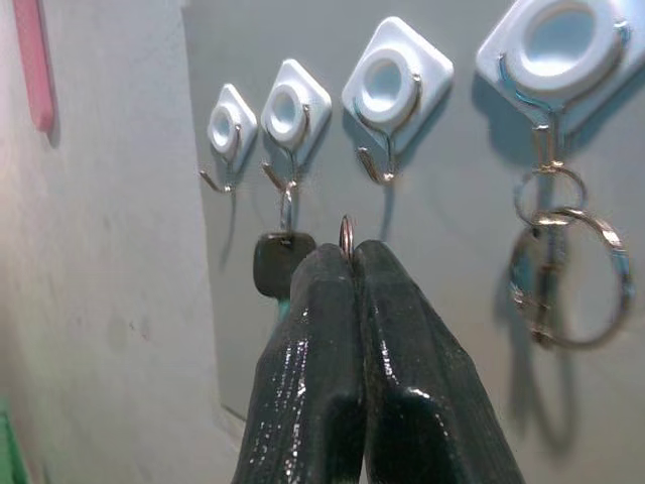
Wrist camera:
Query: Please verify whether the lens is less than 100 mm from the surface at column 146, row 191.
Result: No
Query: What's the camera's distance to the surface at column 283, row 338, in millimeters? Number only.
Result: 66
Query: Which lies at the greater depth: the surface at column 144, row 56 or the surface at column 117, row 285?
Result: surface at column 117, row 285
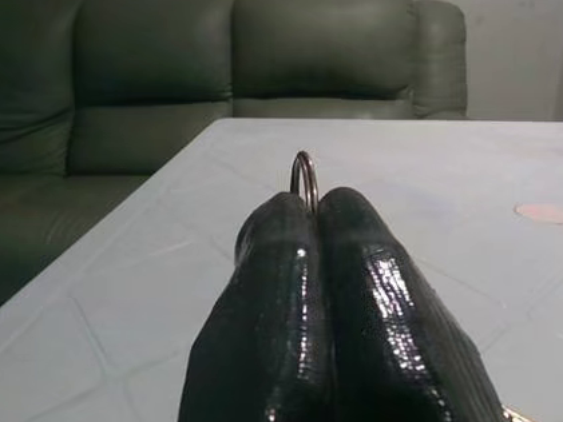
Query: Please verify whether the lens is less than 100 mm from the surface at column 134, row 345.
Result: No
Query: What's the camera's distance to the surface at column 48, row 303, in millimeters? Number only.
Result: 330
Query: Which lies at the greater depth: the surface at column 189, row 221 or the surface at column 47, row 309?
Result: surface at column 189, row 221
